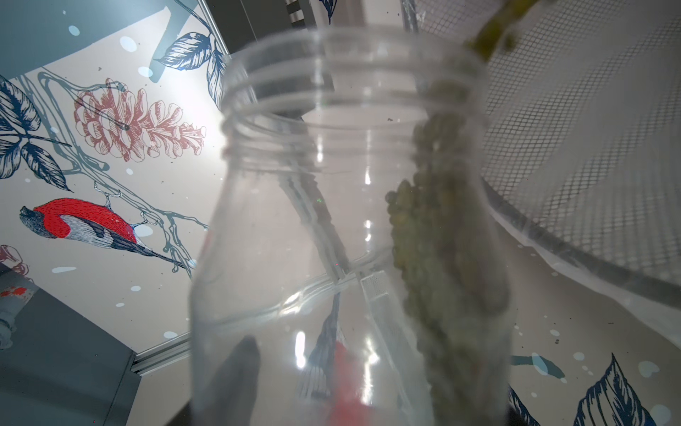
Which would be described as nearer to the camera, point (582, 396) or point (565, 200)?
point (565, 200)

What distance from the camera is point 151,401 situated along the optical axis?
535mm

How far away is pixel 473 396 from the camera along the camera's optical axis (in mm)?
63

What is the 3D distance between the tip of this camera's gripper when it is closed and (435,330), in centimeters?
27.4

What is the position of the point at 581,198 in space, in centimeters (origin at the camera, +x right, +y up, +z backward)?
(12.6, 0.5, -12.4)

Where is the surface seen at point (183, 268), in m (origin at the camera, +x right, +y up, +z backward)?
(-0.333, -0.120, -0.511)

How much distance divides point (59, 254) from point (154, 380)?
1.125ft

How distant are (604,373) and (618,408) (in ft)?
0.135

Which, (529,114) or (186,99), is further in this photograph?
(186,99)

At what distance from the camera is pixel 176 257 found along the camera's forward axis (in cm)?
49.3

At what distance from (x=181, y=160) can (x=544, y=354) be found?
68.3cm

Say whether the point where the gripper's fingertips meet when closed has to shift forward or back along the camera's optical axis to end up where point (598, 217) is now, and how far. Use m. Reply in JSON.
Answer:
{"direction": "forward", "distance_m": 0.019}

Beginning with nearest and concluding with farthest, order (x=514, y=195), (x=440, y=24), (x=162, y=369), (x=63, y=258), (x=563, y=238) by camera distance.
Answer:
(x=563, y=238) → (x=514, y=195) → (x=440, y=24) → (x=63, y=258) → (x=162, y=369)

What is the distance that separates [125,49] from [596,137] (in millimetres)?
501

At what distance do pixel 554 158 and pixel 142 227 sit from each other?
23.07 inches

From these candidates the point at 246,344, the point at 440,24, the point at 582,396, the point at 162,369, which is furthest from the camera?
the point at 162,369

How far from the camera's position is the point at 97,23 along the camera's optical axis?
30.1 cm

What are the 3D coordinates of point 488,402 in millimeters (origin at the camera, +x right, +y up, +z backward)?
(214, -260, -342)

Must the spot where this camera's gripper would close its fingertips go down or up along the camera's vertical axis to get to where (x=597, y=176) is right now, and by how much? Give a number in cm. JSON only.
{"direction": "up", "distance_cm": 6.7}

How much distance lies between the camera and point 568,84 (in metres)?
0.162

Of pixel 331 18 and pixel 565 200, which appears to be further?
pixel 331 18

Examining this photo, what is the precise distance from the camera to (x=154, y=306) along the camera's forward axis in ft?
1.781

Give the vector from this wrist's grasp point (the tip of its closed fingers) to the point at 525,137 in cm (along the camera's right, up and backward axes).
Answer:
(12.2, 9.4, -6.1)

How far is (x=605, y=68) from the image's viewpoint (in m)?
0.161

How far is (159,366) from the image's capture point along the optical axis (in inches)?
23.34

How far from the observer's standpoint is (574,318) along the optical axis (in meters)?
0.420

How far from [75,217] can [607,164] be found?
66.7 cm
